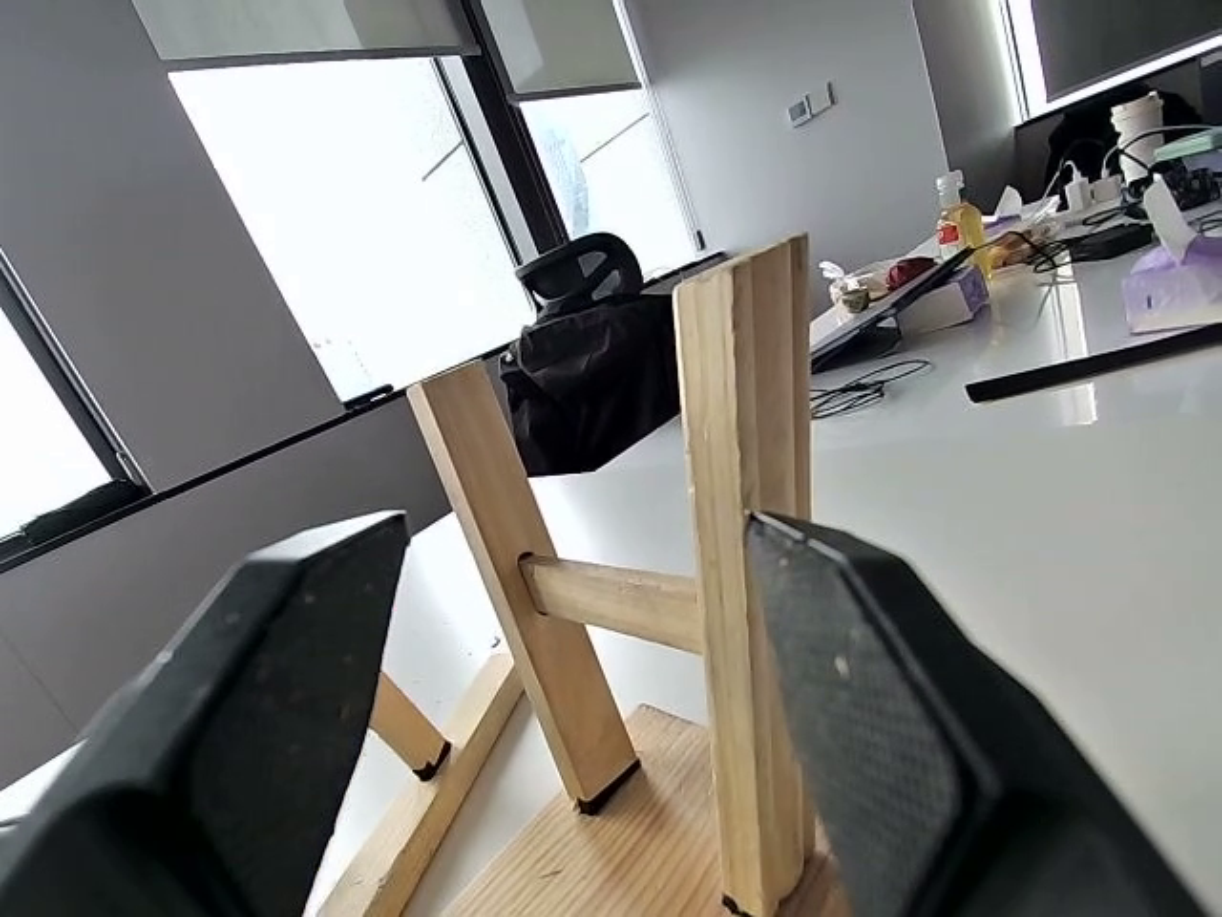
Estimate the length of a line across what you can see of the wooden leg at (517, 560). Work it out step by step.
Actual size ≈ 21.5 cm
Opposite edges: (443, 376), (610, 792)
Apparent size = sqrt((610 - 443)^2 + (792 - 376)^2) = 448 px
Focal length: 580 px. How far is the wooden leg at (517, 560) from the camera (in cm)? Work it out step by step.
Distance = focal length * actual size / apparent size = 580 * 21.5 / 448 = 27.8 cm
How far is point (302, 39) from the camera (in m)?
1.548
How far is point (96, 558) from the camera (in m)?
1.147
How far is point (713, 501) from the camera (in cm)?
16.7
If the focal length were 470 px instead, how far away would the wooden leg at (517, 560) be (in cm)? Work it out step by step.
Distance = focal length * actual size / apparent size = 470 * 21.5 / 448 = 22.6 cm
